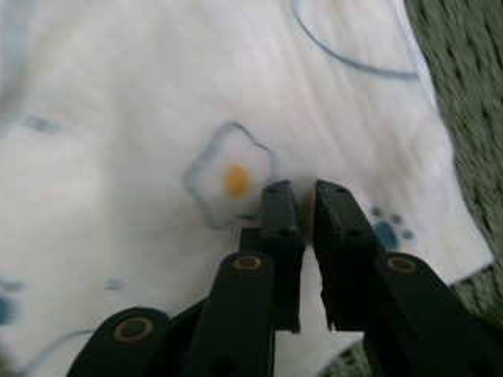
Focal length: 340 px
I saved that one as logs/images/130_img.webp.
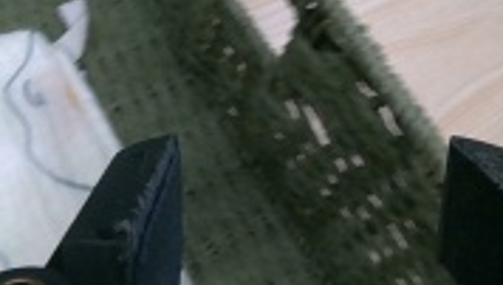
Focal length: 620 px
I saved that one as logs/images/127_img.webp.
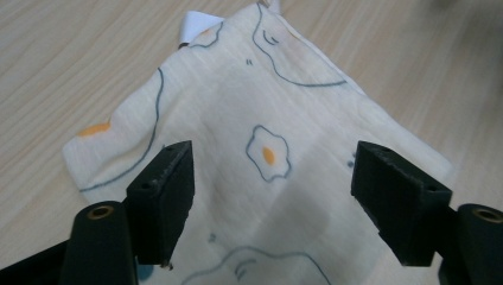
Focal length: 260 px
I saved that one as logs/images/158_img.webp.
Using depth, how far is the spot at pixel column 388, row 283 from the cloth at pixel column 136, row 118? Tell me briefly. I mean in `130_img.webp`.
Looks like 8.0 cm.

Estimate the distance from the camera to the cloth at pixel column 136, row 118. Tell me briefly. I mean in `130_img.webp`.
Roughly 10.1 cm from the viewpoint.

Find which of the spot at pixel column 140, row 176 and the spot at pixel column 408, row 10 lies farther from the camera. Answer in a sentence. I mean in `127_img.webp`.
The spot at pixel column 408, row 10 is further away.

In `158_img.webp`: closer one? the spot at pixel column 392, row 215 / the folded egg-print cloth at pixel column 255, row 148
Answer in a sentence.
That's the spot at pixel column 392, row 215.

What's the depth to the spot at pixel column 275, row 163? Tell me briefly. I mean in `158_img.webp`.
Estimated at 13.5 cm.

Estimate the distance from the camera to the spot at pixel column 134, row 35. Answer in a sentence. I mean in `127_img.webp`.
I'd estimate 27.6 cm.

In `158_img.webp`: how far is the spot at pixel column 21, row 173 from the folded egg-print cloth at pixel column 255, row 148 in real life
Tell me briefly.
Approximately 12.8 cm.

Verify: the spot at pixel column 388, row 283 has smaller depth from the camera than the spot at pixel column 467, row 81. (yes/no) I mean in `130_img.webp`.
Yes.

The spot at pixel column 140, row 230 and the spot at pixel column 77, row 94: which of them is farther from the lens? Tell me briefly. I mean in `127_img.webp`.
The spot at pixel column 77, row 94, by depth.

